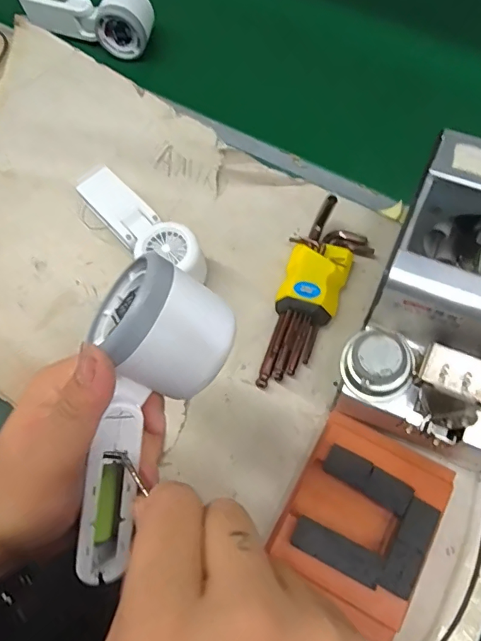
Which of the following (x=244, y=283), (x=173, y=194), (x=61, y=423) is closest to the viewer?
(x=61, y=423)

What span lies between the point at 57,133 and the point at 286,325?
0.334 m

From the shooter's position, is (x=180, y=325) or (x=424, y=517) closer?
(x=180, y=325)

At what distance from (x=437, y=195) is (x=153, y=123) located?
30.7 cm

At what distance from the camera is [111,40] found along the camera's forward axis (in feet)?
1.903

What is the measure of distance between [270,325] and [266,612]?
30.2cm

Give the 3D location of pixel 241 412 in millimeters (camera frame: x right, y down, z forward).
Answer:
(1, 78, 396)

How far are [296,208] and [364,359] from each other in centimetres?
21.4

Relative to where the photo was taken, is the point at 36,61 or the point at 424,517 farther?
the point at 36,61

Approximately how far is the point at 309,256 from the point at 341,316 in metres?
0.061

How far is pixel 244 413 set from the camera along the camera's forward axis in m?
0.396

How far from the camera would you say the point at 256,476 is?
37.5cm

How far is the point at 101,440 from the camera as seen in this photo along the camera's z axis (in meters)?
0.221

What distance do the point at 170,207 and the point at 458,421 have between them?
13.57 inches

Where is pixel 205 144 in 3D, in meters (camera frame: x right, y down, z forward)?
(-0.035, -0.178, 0.481)

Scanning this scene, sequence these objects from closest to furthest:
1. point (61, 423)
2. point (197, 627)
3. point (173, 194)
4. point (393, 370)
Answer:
point (197, 627) < point (61, 423) < point (393, 370) < point (173, 194)

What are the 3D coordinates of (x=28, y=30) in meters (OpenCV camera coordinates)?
(-0.221, -0.303, 0.507)

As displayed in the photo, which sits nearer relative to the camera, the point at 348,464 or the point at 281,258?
the point at 348,464

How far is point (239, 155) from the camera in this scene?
47.4cm

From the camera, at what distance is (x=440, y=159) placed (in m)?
0.297

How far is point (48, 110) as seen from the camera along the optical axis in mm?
519

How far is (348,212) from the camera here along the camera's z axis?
1.463 ft

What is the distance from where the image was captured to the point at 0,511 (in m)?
0.214
